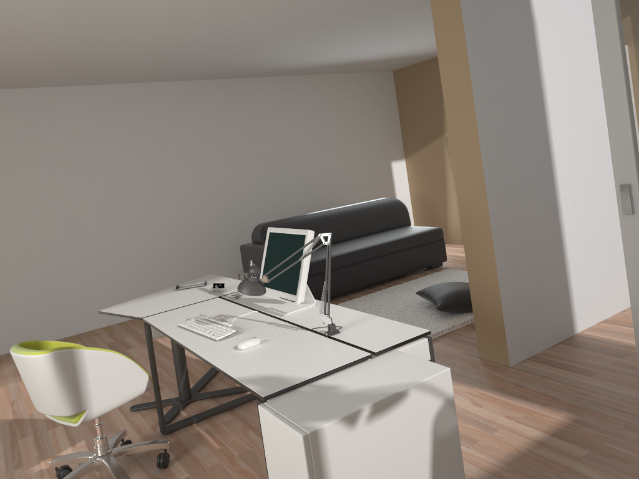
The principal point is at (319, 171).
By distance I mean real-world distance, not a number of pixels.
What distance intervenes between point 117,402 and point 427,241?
4.27 meters

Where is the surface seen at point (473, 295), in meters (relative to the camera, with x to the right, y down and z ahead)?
(1.03, 0.83, 3.66)

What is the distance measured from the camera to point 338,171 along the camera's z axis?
7.70m

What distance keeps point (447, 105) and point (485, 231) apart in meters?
0.86

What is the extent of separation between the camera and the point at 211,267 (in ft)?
21.8

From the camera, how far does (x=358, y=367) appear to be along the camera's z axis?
2093 millimetres

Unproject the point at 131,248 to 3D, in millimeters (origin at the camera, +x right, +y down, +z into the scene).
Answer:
(-2106, 862, 6147)

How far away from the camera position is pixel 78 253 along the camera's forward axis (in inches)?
231

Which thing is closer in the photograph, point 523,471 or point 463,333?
point 523,471

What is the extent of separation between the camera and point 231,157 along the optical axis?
685 centimetres

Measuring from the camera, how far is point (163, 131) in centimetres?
641

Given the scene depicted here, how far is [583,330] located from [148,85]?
503 cm

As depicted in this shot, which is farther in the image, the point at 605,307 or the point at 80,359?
the point at 605,307

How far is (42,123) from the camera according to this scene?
574 cm

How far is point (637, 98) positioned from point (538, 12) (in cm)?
133

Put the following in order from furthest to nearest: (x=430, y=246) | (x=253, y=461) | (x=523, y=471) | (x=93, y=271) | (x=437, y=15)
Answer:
(x=430, y=246)
(x=93, y=271)
(x=437, y=15)
(x=253, y=461)
(x=523, y=471)

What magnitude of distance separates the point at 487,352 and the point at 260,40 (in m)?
3.23

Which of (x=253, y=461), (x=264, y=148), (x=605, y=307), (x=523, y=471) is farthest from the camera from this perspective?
(x=264, y=148)

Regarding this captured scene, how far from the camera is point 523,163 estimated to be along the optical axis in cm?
366

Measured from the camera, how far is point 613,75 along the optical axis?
110 inches

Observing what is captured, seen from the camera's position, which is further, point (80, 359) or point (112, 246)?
point (112, 246)

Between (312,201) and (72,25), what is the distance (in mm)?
4241

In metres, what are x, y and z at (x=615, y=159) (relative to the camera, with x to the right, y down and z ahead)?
(1.53, -0.06, 2.85)
